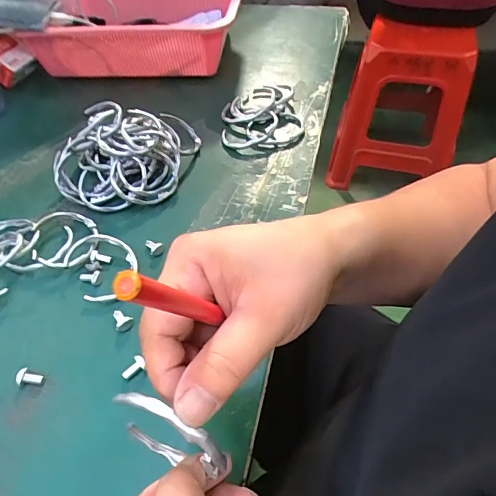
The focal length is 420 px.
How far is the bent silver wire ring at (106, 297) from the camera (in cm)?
35.5
